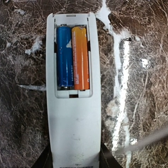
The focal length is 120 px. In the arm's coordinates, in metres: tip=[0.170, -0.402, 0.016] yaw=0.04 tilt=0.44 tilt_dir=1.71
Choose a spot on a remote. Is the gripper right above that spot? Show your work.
Remote: pixel (73, 119)
Where the gripper would land: (76, 148)
Gap right in the image ≈ 0.000 m
Gap up in the image ≈ 0.031 m
Image right, in the arm's axes = (cos(yaw), sin(yaw)) = (cos(0.04), sin(0.04)) = (0.999, 0.040)
Image up, in the arm's axes = (-sin(yaw), cos(yaw)) = (-0.040, 0.999)
Move = gap right * image right + gap up * image up = 0.000 * (0.999, 0.040) + 0.031 * (-0.040, 0.999) = (-0.001, 0.031) m
Goal = tip + move = (0.170, -0.402) + (-0.001, 0.031) = (0.169, -0.371) m
Length of the move = sqrt((-0.001)^2 + 0.031^2) = 0.031 m
Lined up (within 0.02 m)? 0.031 >= 0.02, so no
